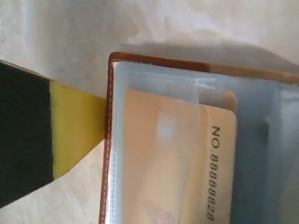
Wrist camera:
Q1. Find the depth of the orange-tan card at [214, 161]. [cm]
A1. about 9.8 centimetres

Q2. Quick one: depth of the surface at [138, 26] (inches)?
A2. about 5.4 inches

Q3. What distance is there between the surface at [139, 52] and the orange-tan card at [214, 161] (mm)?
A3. about 60 millimetres

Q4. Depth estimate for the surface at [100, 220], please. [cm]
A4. about 16.8 centimetres

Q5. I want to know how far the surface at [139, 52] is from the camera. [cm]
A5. about 13.9 centimetres

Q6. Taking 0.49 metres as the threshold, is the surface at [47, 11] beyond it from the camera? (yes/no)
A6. no

